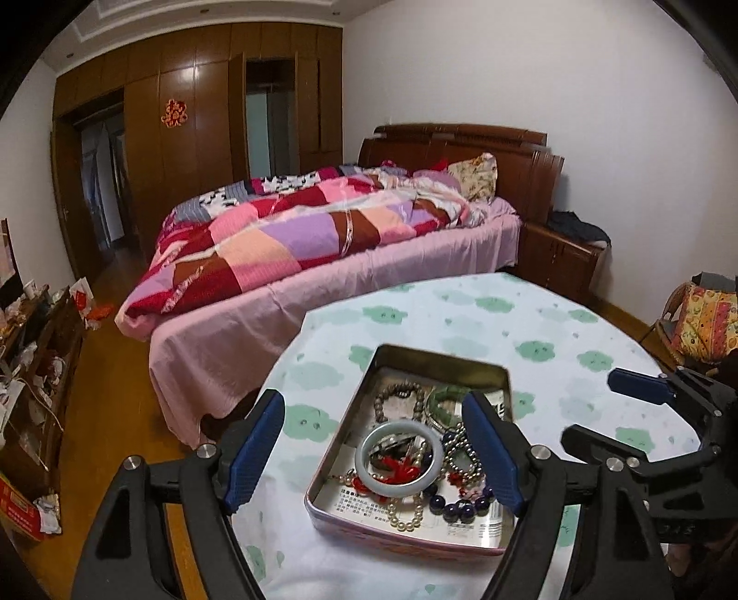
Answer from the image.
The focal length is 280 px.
Need depth of the surface at (456, 231) from the camera. I need it in m. Just the number. Answer: 1.3
Estimate the real-world distance between the surface at (159, 399) and the surface at (538, 119). I need it in m. Just the number. Answer: 2.5
Figure out whether the surface at (531, 292) or the surface at (288, 123) is nearer the camera. Answer: surface at (531, 292)
For this image, determine the depth of the surface at (159, 399). I need it in m. Just the number. Answer: 0.6
How far is the surface at (163, 165) from where the picture was taken? I need it in m. Just the number. Answer: 2.0
How far is the surface at (538, 119) from where the picture was taken? I need it in m. Just the number. Answer: 1.3
Range to the surface at (208, 328)? I need it in m. Just the number. Answer: 0.7
